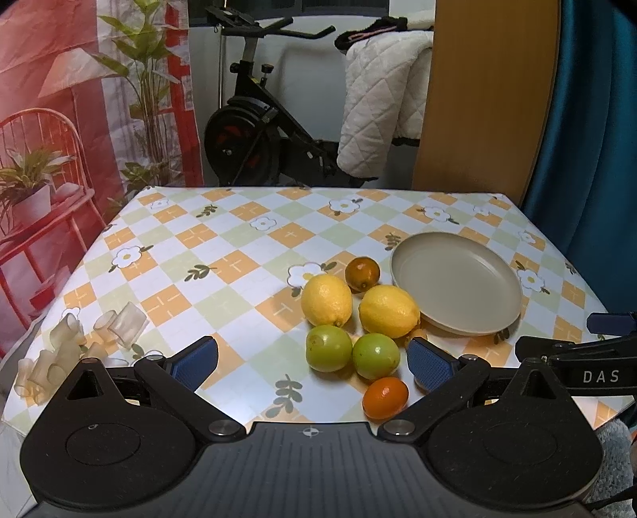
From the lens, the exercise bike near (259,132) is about 1188 millimetres away.
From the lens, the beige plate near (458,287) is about 373 millimetres away.
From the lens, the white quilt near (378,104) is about 765 millimetres away.
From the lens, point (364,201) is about 558 millimetres away.
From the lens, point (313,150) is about 983 millimetres away.
